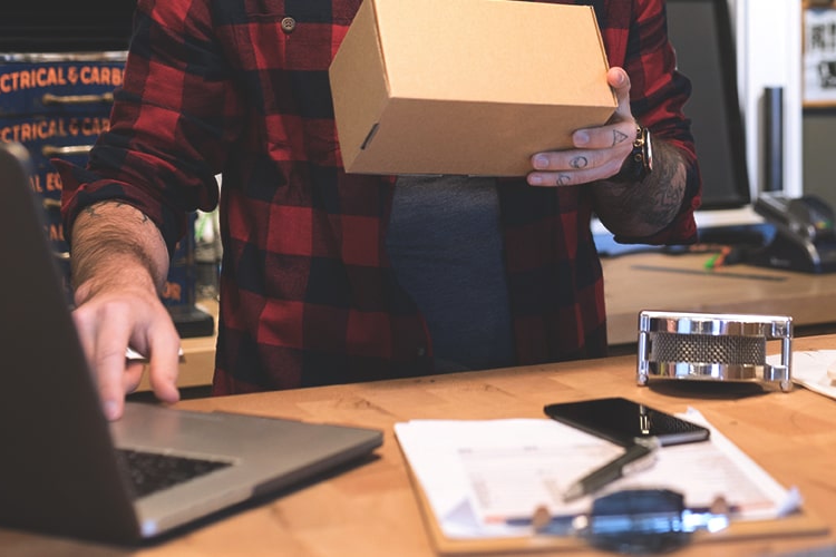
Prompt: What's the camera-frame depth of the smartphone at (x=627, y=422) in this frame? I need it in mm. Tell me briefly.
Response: The smartphone at (x=627, y=422) lies at roughly 1409mm from the camera.

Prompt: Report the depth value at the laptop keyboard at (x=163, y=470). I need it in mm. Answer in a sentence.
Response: In this image, the depth of the laptop keyboard at (x=163, y=470) is roughly 1274mm.

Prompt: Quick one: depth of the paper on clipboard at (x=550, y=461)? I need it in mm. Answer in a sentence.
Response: The camera sees the paper on clipboard at (x=550, y=461) at a depth of 1303mm.

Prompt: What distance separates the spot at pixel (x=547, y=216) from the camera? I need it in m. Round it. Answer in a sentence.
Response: Relative to the camera, the spot at pixel (x=547, y=216) sits at a depth of 1.91m.

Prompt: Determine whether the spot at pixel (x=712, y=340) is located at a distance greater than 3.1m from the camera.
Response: No.

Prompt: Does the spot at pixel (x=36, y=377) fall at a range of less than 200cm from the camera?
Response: Yes.

